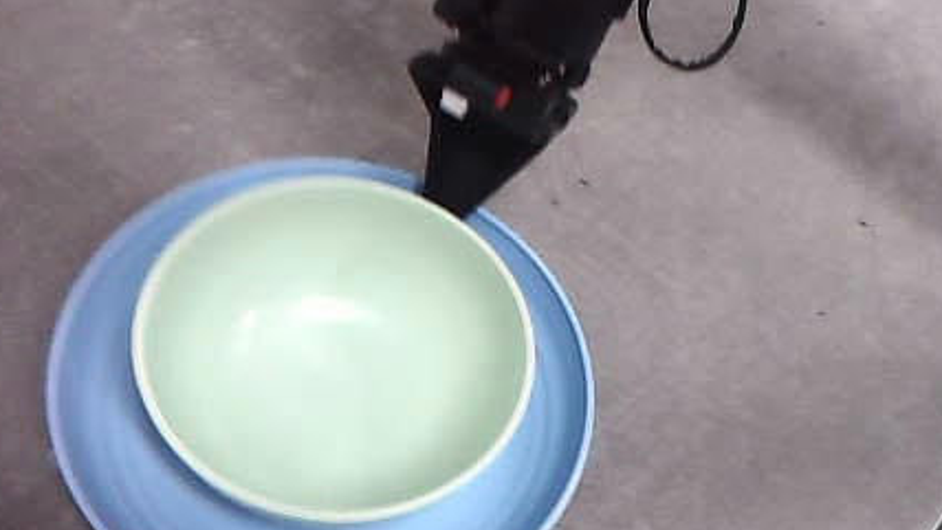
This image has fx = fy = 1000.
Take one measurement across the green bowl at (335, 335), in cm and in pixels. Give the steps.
Actual span: about 15.3 cm
Edge pixels: (133, 349), (533, 349)
Span in the image = 533 - 133 = 400 px
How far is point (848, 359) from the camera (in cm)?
51.8
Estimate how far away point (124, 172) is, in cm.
49.0
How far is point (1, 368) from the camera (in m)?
0.42
